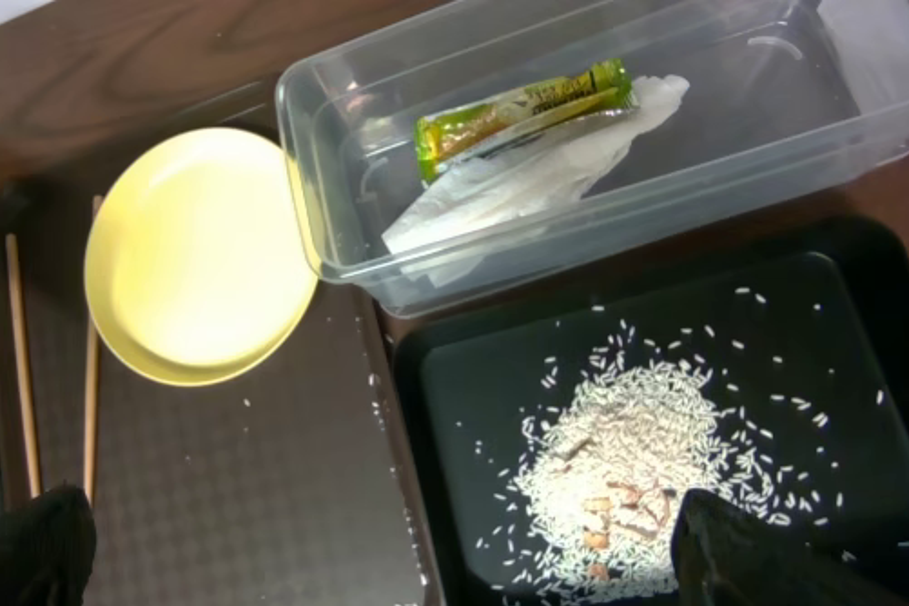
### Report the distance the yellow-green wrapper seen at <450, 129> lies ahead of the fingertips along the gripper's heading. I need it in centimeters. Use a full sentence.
Projected onto the approach axis, the distance from the fingertips to the yellow-green wrapper seen at <450, 129> comes to 32.2 centimeters.

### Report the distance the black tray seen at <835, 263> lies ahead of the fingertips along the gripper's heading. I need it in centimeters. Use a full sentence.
Projected onto the approach axis, the distance from the fingertips to the black tray seen at <835, 263> comes to 24.6 centimeters.

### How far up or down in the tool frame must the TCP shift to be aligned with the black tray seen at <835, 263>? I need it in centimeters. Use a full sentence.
The up/down move of the end effector in its own frame that lines it up with the black tray seen at <835, 263> is 3.5 centimeters down.

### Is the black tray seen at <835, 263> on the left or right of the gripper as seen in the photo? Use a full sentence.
To reach the black tray seen at <835, 263>, the hand has to go right.

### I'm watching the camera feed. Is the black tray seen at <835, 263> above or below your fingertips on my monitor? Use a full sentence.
The black tray seen at <835, 263> appears above the fingertips in the camera image.

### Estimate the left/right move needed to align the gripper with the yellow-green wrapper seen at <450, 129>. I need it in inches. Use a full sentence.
Seen from the wrist camera, the yellow-green wrapper seen at <450, 129> is offset from the fingertips by 1.8 inches to the right.

